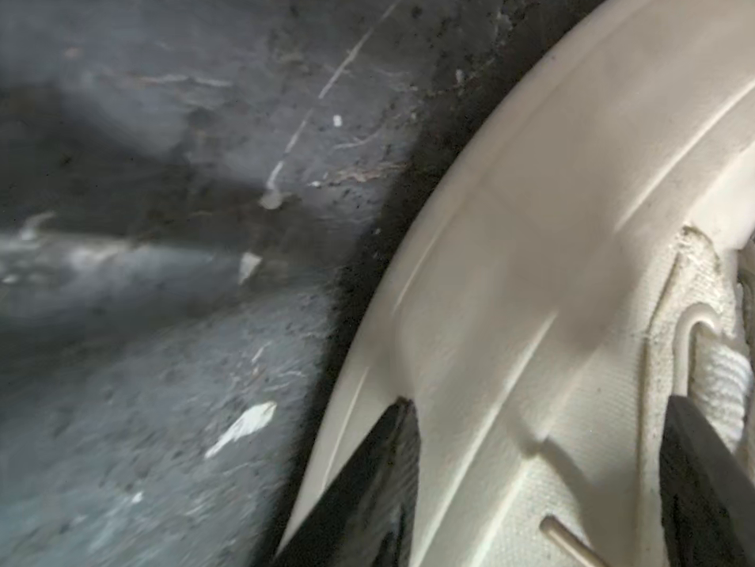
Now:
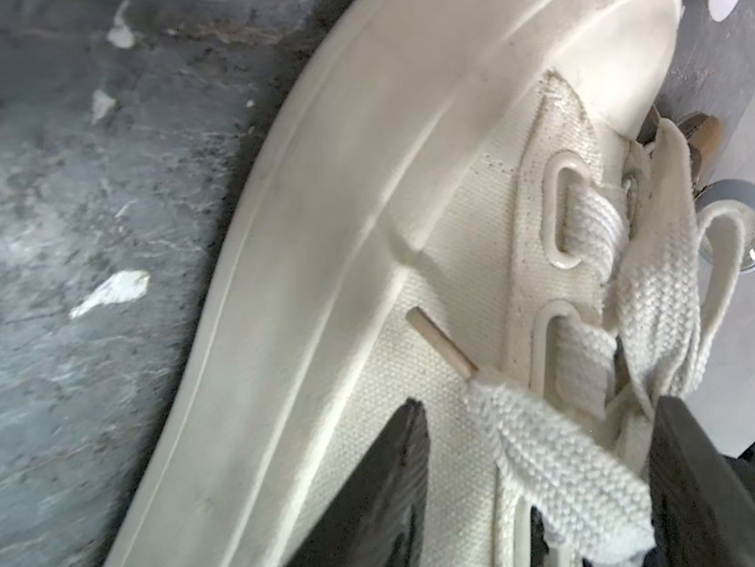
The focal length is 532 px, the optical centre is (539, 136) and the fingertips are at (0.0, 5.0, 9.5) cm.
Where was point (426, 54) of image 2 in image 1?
[555, 216]
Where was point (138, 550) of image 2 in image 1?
out of view
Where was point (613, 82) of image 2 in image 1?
[745, 214]
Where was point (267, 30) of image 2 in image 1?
[398, 161]
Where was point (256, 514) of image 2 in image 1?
out of view
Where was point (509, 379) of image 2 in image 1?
out of view
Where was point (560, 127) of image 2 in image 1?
[693, 279]
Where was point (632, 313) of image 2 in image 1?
out of view
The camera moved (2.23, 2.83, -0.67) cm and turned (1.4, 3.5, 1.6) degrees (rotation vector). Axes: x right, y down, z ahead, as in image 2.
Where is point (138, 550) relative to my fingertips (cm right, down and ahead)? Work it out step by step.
Same point in image 1: out of view, so can't triangulate
Depth by eye ≈ 12.4 cm
Right of the camera ≈ -9.4 cm
Down from the camera ≈ 9.1 cm
From the fingertips = (right, down, depth) − fingertips = (-9.4, 9.1, 12.4) − (0.0, 5.0, 9.5) = (-9.4, 4.1, 2.9) cm
Between the fingers? no
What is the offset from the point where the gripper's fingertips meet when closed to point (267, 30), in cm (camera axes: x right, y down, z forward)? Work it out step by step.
Same point in image 1: (398, 161)
Lens distortion: small
Without the rotation = (398, 161) rotated by (-1.4, -3.5, -1.6) degrees = (363, 179)
Disparity in y = 179 − 30 = 149 px
Pixels from centre = 179 − 136 = 43 px
Depth = (focal length × move down − pixels from centre × move ahead) / disparity = (532 × 2.83 − 43 × (-0.67)) / 149 = (1505.56 − (-28.81)) / 149 = 1534.37 / 149 = 10.3 cm
Right of the camera ≈ -5.3 cm
Down from the camera ≈ -1.9 cm
From the fingertips = (right, down, depth) − fingertips = (-5.3, -1.9, 10.3) − (0.0, 5.0, 9.5) = (-5.3, -6.9, 0.8) cm
Between the fingers? no
